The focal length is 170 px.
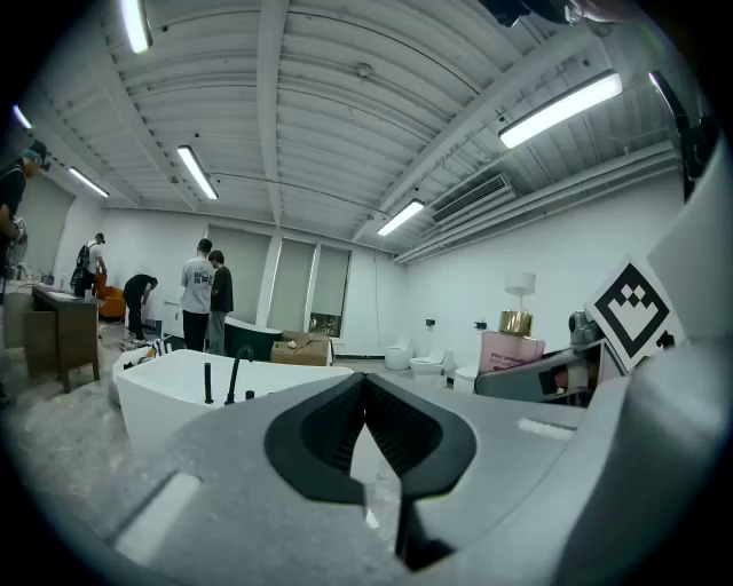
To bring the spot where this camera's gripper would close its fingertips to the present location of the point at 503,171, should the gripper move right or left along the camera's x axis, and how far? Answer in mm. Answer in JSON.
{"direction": "right", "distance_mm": 1746}

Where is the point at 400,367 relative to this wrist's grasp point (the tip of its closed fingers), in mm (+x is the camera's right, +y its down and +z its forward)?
(704, 1623, 3308)

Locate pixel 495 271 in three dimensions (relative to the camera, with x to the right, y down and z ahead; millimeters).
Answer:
(2062, -272, 2387)

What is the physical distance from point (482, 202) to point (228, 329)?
4417 mm

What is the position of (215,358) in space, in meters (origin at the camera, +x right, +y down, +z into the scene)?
(-1.223, 0.571, 1.082)

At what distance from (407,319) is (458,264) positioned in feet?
6.292

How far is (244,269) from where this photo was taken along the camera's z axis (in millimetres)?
3372

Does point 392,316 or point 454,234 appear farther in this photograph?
point 392,316

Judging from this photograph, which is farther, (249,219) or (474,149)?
(249,219)

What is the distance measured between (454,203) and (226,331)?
13.889ft

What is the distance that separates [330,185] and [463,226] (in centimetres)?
222.9

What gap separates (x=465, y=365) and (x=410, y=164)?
3187 millimetres

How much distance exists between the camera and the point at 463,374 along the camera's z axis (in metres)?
1.835

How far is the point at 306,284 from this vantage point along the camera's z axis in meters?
3.895

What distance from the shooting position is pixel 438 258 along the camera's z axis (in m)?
3.702

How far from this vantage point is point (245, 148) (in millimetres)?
1615

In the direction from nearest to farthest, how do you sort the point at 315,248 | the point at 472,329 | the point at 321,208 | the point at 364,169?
the point at 364,169, the point at 472,329, the point at 321,208, the point at 315,248

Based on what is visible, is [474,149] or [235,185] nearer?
[474,149]

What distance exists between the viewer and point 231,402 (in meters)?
0.596

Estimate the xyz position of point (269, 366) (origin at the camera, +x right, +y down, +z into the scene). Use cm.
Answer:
(-80.4, 65.1, 125.5)

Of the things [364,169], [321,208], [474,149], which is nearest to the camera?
[474,149]

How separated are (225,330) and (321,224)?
9.643 ft

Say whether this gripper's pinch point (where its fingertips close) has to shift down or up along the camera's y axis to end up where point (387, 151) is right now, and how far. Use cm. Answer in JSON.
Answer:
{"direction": "up", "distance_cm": 170.2}

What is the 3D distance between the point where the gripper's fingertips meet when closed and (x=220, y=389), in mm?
1255

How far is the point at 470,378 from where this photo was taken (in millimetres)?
1753

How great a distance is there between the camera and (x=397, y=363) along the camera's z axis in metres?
3.416

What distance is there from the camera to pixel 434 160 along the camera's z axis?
158.5cm
